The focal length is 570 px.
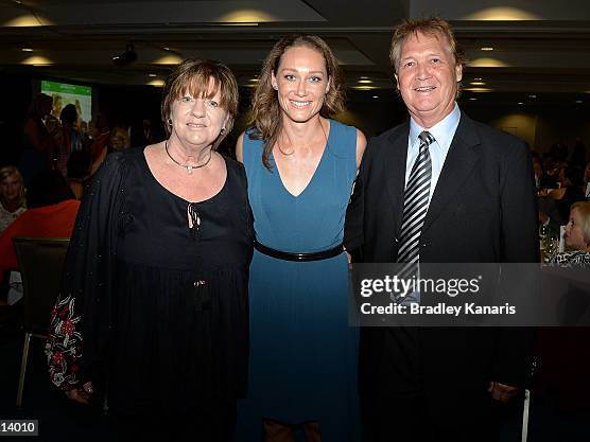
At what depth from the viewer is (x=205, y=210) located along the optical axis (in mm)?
1871

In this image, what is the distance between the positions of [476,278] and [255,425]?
3.37 feet

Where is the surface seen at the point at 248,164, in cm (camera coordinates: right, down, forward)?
(-18, -22, 223)

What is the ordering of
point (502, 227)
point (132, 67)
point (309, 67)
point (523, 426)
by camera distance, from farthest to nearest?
point (132, 67)
point (523, 426)
point (309, 67)
point (502, 227)

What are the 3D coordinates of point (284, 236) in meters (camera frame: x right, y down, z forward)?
(-0.04, 0.06, 2.13)

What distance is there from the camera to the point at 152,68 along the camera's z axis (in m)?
14.6

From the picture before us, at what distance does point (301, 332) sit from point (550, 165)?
1237 cm

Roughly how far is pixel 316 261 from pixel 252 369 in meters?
0.50

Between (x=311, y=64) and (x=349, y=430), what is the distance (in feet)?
4.60

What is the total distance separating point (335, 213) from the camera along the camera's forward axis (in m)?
2.15

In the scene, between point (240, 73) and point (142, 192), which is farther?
point (240, 73)

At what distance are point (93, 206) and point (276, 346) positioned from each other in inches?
33.9

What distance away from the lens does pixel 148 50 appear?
13515 millimetres

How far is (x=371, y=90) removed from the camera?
18.9 metres

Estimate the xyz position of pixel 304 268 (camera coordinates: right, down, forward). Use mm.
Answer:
(34, 178, 2127)

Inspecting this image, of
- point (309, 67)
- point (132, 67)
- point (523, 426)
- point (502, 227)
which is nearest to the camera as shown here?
point (502, 227)

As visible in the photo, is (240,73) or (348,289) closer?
(348,289)

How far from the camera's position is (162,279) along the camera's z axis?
1.83 meters

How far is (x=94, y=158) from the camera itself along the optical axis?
7343mm

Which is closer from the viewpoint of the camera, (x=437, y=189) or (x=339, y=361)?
(x=437, y=189)

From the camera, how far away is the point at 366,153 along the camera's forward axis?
6.83 feet

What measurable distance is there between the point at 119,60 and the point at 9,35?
1.99 m

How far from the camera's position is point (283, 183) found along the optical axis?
2.17 m
